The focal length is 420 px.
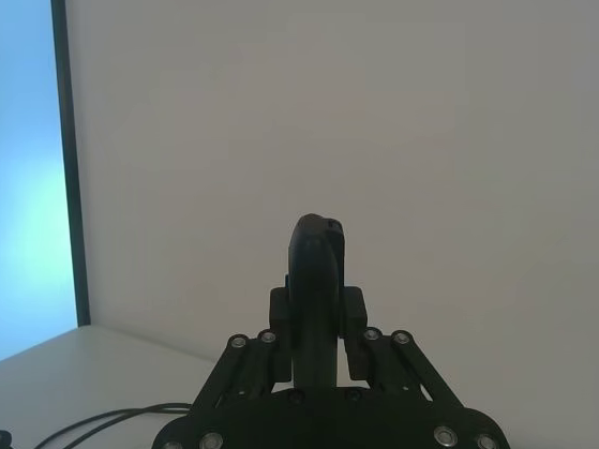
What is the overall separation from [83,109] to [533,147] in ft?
2.295

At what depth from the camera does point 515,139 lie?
1.514 ft

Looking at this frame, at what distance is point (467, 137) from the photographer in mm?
481

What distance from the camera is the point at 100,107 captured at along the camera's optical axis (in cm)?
70.7

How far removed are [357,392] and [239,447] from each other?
3.5 centimetres

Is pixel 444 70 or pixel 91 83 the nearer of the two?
pixel 444 70

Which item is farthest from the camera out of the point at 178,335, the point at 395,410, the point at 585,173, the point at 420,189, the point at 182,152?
the point at 178,335

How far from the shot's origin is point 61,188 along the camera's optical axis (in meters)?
0.772

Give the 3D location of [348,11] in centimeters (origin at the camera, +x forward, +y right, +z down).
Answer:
(50.4, 6.0, -26.1)

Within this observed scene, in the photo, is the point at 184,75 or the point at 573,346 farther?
the point at 184,75

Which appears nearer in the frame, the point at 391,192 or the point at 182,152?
the point at 391,192

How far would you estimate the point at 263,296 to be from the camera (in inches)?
25.36

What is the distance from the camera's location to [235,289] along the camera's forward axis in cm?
66.4

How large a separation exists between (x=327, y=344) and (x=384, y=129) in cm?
40.4

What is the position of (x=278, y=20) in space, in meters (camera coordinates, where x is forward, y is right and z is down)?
(0.543, -0.028, -0.268)

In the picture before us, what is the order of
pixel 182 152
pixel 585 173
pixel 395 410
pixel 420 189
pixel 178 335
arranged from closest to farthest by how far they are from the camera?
1. pixel 395 410
2. pixel 585 173
3. pixel 420 189
4. pixel 182 152
5. pixel 178 335

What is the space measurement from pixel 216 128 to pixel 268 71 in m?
0.116

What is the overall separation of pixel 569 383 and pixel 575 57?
0.365 metres

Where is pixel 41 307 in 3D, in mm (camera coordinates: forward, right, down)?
(869, -535, 171)

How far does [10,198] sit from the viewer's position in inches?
33.02

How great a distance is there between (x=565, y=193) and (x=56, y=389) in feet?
2.300

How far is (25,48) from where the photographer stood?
2.392 feet

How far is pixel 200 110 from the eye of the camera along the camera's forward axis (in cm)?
62.2
